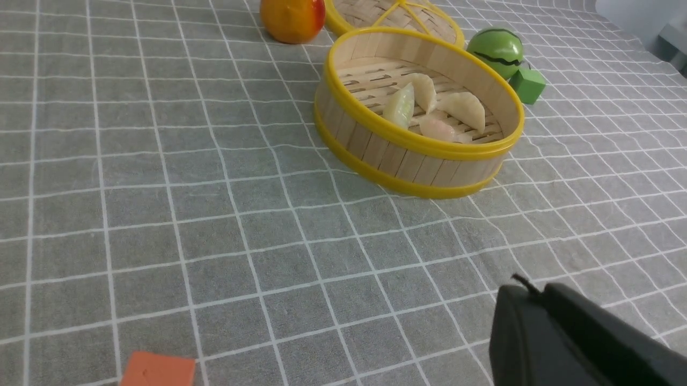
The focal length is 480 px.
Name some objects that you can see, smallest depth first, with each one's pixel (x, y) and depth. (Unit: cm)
- dumpling: [399, 109]; 51.1 cm
- dumpling: [433, 128]; 51.8 cm
- dumpling: [464, 106]; 54.3 cm
- dumpling: [425, 98]; 55.2 cm
- bamboo steamer basket: [363, 68]; 59.5 cm
- green round object: [500, 49]; 63.5 cm
- green block: [528, 84]; 65.2 cm

